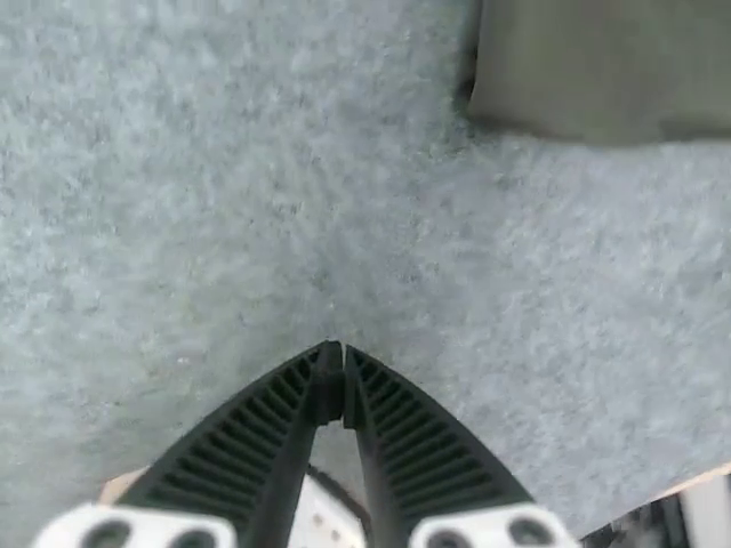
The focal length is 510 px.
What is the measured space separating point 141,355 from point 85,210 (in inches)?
2.61

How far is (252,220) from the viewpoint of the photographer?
226 mm

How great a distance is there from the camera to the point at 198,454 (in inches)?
3.62

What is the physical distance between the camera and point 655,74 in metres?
0.222

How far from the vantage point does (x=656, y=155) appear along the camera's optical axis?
0.241 meters

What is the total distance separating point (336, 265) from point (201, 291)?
60 millimetres

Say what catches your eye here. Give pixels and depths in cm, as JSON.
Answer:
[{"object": "dark shirt", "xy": [604, 67], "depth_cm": 22.0}]

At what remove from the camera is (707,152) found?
0.243 meters

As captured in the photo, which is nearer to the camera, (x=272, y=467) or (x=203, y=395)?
(x=272, y=467)

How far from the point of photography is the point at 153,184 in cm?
22.1

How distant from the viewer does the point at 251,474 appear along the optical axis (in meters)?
0.088

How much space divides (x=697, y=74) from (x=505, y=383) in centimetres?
16.1

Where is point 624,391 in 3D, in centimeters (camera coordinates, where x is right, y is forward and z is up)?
(12.1, 25.0, -5.6)

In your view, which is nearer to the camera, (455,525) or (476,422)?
(455,525)

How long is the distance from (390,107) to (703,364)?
0.642 ft

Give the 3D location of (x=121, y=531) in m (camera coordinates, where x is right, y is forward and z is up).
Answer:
(-0.035, 0.072, -0.036)

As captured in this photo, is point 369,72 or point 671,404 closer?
point 369,72

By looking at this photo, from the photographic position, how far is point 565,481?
0.822 feet
